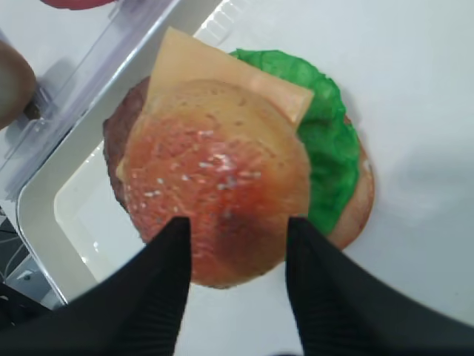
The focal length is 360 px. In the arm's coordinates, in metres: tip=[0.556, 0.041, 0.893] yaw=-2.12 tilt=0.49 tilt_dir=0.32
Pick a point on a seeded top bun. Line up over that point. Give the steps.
Seeded top bun: at (218, 204)
Going straight down, the gripper lands at: (243, 237)
Error right in the image ≈ -0.008 m
Error up in the image ≈ 0.011 m
Image right, in the arm's axes = (cos(yaw), sin(yaw)) = (cos(-2.12), sin(-2.12)) = (-0.522, -0.853)
Image up, in the arm's axes = (-sin(yaw), cos(yaw)) = (0.853, -0.522)
Move = error right × image right + error up × image up = -0.008 × (-0.522, -0.853) + 0.011 × (0.853, -0.522) = (0.014, 0.001) m
Goal = tip + move = (0.556, 0.041) + (0.014, 0.001) = (0.570, 0.042) m
Length of the move = √(0.014² + 0.001²) = 0.014 m
Lined up before moving (within 0.02 m)? 0.014 < 0.02, so yes
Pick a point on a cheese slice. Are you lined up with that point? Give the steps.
Cheese slice: at (196, 62)
Going straight down, the gripper lands at: (243, 237)
Error right in the image ≈ -0.040 m
Error up in the image ≈ 0.071 m
Image right, in the arm's axes = (cos(yaw), sin(yaw)) = (cos(-2.12), sin(-2.12)) = (-0.522, -0.853)
Image up, in the arm's axes = (-sin(yaw), cos(yaw)) = (0.853, -0.522)
Move = error right × image right + error up × image up = -0.040 × (-0.522, -0.853) + 0.071 × (0.853, -0.522) = (0.081, -0.003) m
Goal = tip + move = (0.556, 0.041) + (0.081, -0.003) = (0.637, 0.038) m
Length of the move = √(0.081² + (-0.003)²) = 0.081 m
Lined up (within 0.02 m)? 0.081 ≥ 0.02, so no
